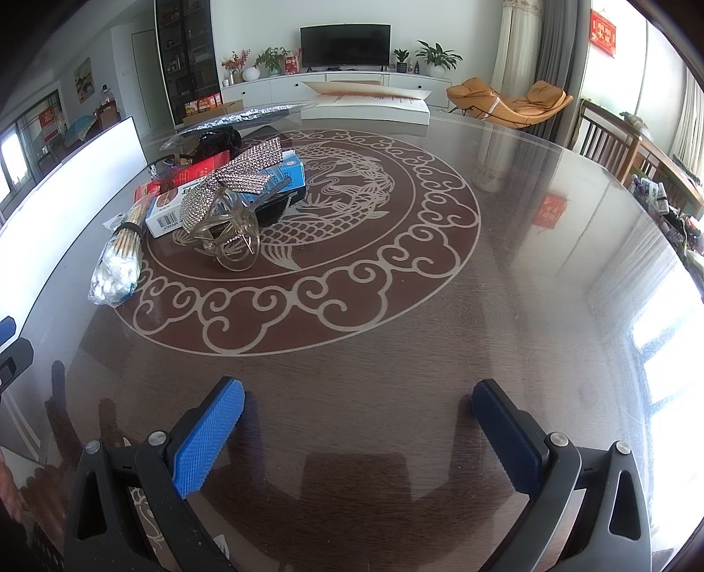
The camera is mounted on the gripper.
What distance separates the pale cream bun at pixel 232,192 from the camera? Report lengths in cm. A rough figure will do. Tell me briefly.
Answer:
I can't spot any pale cream bun.
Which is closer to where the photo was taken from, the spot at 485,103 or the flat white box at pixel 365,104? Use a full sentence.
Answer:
From the camera's viewpoint, the closer of the spot at 485,103 and the flat white box at pixel 365,104 is the flat white box at pixel 365,104.
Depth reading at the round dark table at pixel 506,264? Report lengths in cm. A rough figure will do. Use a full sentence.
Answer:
The round dark table at pixel 506,264 lies at roughly 16 cm from the camera.
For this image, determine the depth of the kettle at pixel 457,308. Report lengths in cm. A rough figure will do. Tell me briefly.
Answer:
I can't find the kettle in this picture.
